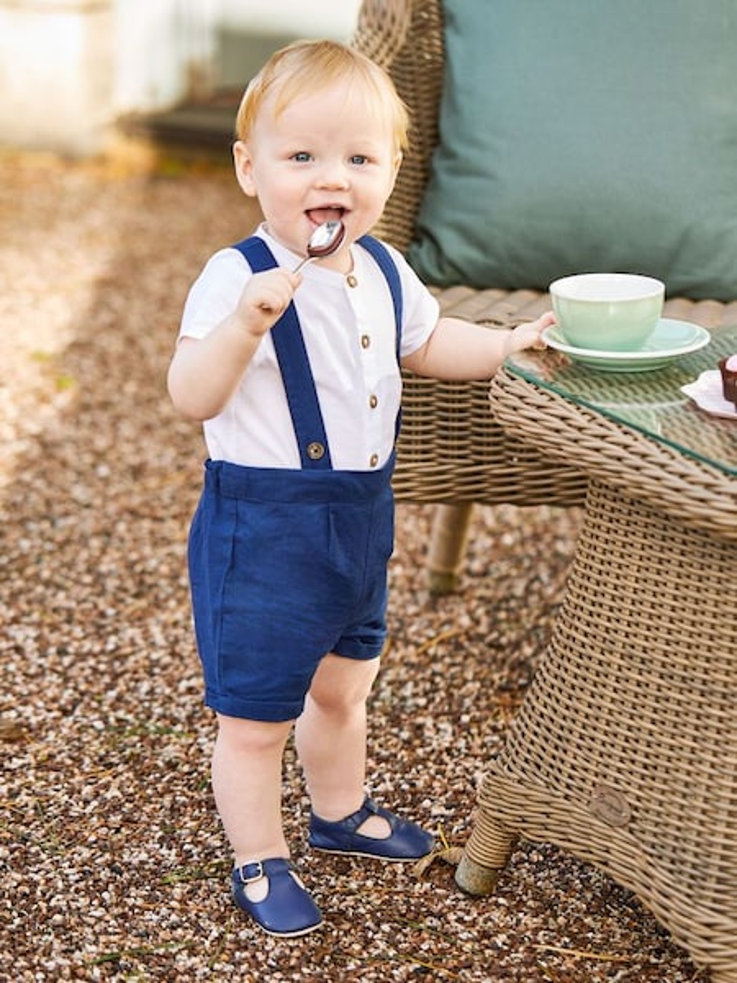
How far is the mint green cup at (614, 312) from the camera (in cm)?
159.0
